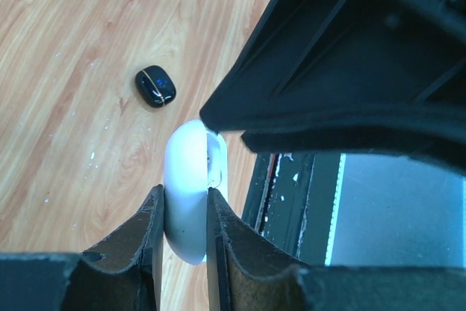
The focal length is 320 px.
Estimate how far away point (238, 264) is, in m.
0.070
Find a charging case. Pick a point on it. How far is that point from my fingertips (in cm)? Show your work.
Where the fingertips would meet: pixel (187, 194), depth ≈ 14.9 cm
Charging case: pixel (196, 153), depth ≈ 14.0 cm
Forward = object depth - fingertip depth = 14.0 - 14.9 = -0.9 cm
Right of the fingertips ≈ 0.4 cm
Down from the fingertips ≈ -1.9 cm
Distance = sqrt(forward^2 + right^2 + down^2) = sqrt((-0.9)^2 + 0.4^2 + (-1.9)^2) = 2.1 cm
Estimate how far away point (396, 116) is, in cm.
9.8
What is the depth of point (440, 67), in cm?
9.3
